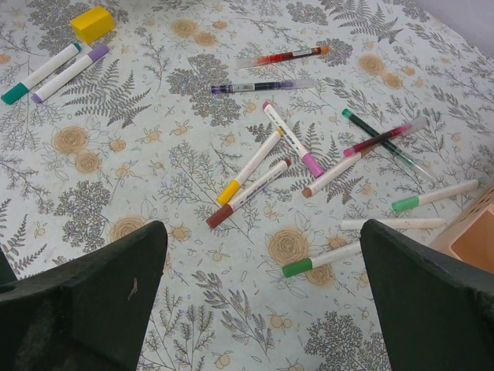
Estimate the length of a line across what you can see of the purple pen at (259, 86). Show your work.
Real span ~ 14.2 cm
Opposite edges: (212, 90), (313, 83)
Apparent span = sqrt((313 - 212)**2 + (90 - 83)**2) = 101 px
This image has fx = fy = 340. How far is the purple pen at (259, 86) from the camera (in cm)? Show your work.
Distance from the camera = focal length * real span / apparent span = 340 * 14.2 / 101 = 47.8 cm
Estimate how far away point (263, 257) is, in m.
0.36
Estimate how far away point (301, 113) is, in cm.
45.8
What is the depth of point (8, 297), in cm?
6.7
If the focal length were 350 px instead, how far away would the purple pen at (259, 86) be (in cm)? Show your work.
Distance from the camera = focal length * real span / apparent span = 350 * 14.2 / 101 = 49.2 cm
